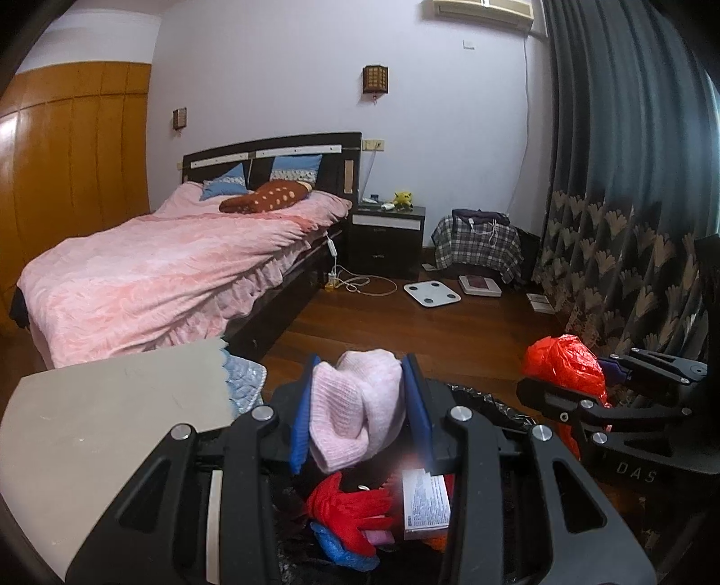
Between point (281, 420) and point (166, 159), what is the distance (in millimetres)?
3633

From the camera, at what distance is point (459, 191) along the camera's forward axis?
191.8 cm

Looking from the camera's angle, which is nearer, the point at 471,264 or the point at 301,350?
the point at 301,350

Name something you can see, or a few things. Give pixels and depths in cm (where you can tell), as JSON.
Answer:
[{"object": "table", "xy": [104, 418]}, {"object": "black-lined bin", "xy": [509, 412], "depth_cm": 30.1}, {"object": "pink knit cloth", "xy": [355, 417], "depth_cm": 9.8}]

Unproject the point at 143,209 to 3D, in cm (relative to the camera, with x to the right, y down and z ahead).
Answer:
(-283.2, -110.9, 262.8)

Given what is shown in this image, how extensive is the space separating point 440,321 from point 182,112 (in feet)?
10.663

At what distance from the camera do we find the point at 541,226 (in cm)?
184.0

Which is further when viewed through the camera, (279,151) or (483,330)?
(279,151)

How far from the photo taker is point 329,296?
5.494 feet

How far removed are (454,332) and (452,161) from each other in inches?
51.43

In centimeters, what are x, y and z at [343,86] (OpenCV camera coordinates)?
(-15.0, -166.7, 174.7)

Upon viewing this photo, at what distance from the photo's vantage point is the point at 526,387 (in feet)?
0.427

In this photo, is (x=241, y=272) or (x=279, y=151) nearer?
(x=241, y=272)

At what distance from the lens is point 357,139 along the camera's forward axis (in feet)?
6.236

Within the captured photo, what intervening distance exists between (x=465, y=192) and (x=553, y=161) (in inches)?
29.53

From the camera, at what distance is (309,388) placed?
3.80 inches

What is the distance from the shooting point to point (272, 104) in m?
1.915

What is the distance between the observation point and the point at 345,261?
1.963 metres
